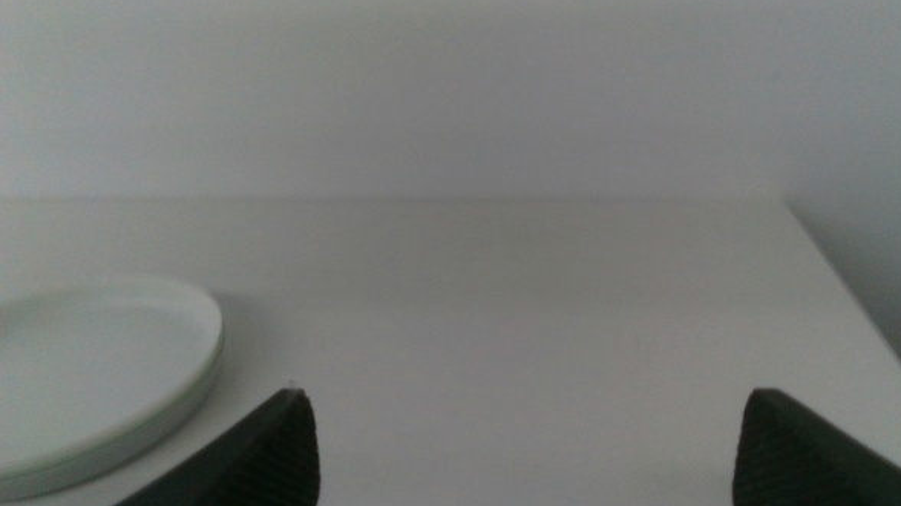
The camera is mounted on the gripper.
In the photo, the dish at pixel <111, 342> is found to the left of the gripper.
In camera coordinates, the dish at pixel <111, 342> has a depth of 432 millimeters.
